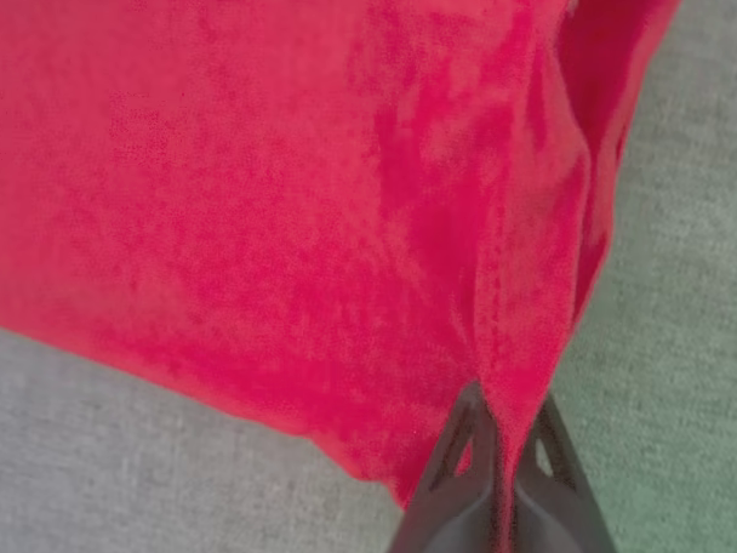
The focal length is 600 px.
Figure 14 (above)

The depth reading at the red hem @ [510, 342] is ten centimetres.
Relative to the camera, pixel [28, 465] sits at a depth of fourteen centimetres.
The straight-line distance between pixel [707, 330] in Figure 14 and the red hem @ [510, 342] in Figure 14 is four centimetres.
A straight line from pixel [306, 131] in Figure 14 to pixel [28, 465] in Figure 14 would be nine centimetres long.
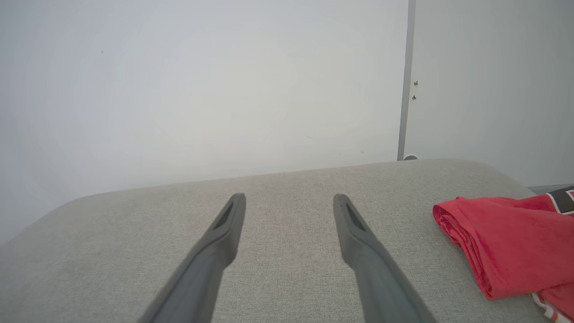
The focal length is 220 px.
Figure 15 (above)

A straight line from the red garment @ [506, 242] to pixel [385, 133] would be forty-four centimetres long.
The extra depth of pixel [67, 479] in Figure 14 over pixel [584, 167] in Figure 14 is four centimetres.
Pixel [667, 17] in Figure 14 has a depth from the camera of ten centimetres.
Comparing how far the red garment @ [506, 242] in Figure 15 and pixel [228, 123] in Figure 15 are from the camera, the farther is pixel [228, 123] in Figure 15.
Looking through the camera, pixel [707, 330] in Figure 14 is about ten centimetres away.
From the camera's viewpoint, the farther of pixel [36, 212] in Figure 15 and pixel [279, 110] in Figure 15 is pixel [36, 212] in Figure 15.
